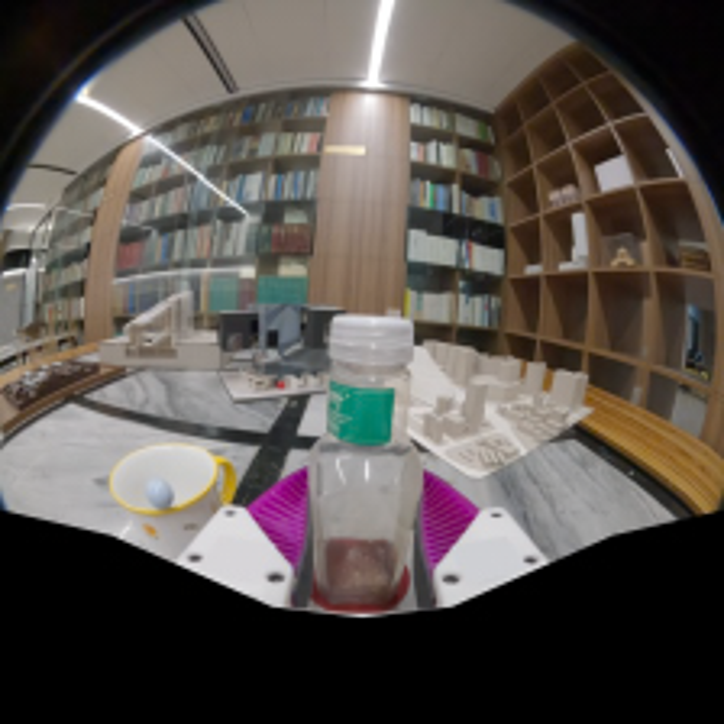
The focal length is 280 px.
Measured from the camera, the spot at pixel x=551, y=176 sits behind the spot at pixel x=583, y=260 by 24 cm.
Measured from the camera, the spot at pixel x=564, y=218 sits behind the spot at pixel x=156, y=505 by 136 cm.
Measured from the camera, the spot at pixel x=547, y=244 sits behind the spot at pixel x=389, y=515 by 153 cm.
